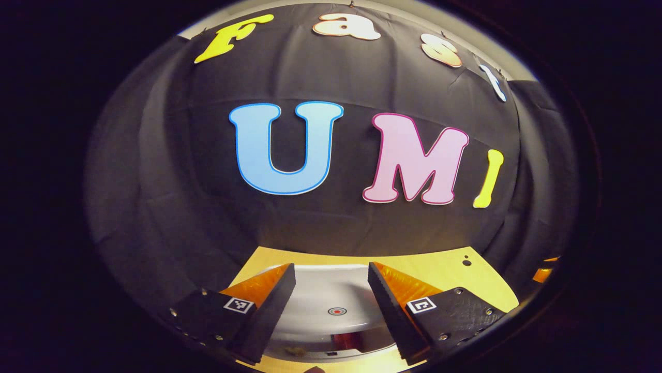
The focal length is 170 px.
1. I'm trying to figure out if the spot at <227, 168> or the spot at <323, 244> is closer to the camera. Which?
Between the spot at <323, 244> and the spot at <227, 168>, the nearer to the camera turns out to be the spot at <227, 168>.
2. What's the camera's distance to the spot at <256, 258> in mm?
The spot at <256, 258> sits 606 mm from the camera.
3. Hey, which is nearer the camera, the spot at <252, 259> or the spot at <239, 172>?
Comparing the spot at <252, 259> and the spot at <239, 172>, the smaller distance from the camera belongs to the spot at <239, 172>.
